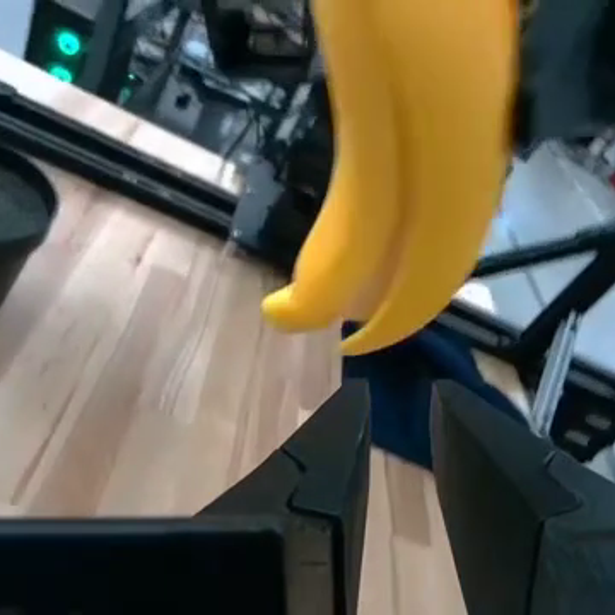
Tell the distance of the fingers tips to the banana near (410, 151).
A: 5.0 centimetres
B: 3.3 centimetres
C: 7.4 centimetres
A
